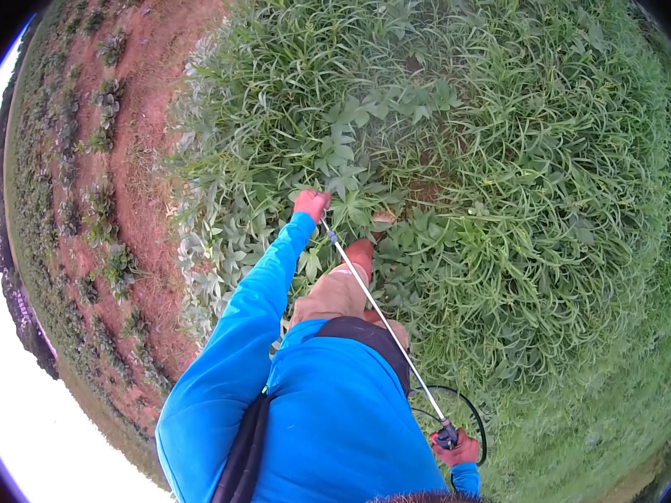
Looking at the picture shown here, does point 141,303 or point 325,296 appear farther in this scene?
point 141,303

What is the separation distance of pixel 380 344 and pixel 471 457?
1.287 feet

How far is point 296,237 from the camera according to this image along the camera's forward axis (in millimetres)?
509

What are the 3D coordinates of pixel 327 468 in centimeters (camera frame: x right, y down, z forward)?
(-0.9, 18.0, 15.7)

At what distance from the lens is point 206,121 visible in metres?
0.80

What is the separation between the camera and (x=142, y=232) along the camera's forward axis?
1585mm

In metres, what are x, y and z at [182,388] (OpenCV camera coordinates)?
(-0.148, 0.129, 0.189)

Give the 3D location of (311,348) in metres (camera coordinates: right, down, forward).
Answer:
(-0.047, 0.188, 0.474)

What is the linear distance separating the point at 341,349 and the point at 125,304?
2574 millimetres

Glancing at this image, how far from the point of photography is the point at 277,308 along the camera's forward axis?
17.32 inches

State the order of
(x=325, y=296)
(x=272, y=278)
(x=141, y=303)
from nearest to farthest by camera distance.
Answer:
(x=272, y=278) < (x=325, y=296) < (x=141, y=303)

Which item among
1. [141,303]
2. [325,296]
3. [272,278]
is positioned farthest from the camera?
[141,303]

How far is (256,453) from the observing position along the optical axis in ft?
0.51

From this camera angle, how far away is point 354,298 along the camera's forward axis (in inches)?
25.56

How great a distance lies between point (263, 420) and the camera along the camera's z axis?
200 mm

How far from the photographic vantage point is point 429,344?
3.281 ft

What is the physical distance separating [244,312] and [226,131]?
0.79 m

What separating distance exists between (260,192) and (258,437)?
0.83 metres

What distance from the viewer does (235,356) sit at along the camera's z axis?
268mm

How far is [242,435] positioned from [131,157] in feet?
6.69

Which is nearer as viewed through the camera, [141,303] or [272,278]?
[272,278]

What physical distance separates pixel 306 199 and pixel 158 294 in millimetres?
1943
